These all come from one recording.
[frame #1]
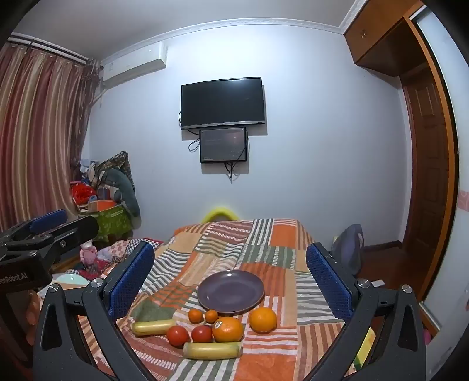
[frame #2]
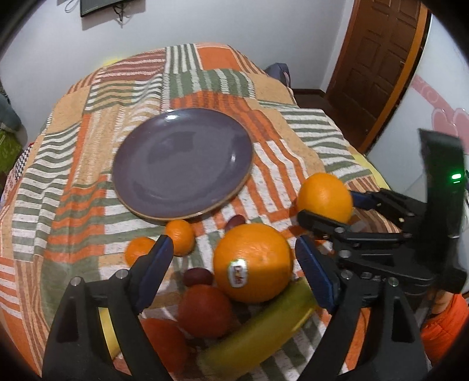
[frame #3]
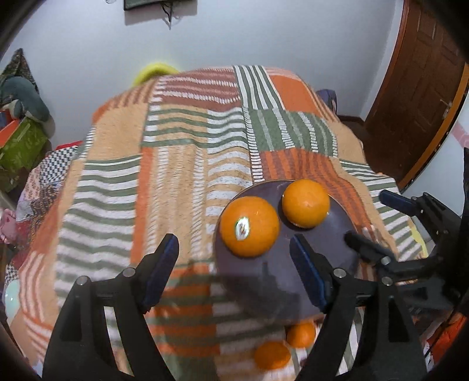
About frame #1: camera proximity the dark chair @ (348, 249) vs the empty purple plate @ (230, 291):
the empty purple plate
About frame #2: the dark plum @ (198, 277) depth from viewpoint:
137 mm
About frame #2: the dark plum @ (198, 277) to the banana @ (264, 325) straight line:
67 mm
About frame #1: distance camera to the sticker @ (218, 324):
304 mm
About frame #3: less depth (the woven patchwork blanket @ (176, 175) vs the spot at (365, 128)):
the woven patchwork blanket @ (176, 175)
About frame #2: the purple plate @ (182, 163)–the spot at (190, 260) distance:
125 mm
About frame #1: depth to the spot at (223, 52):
1358 mm
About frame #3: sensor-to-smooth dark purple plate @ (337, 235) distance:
215 mm
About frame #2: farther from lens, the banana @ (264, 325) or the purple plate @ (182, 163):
the purple plate
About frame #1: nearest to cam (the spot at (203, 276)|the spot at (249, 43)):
the spot at (203, 276)
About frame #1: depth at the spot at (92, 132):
1679 mm
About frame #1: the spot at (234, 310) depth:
388 mm
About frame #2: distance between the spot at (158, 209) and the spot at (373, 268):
195 mm
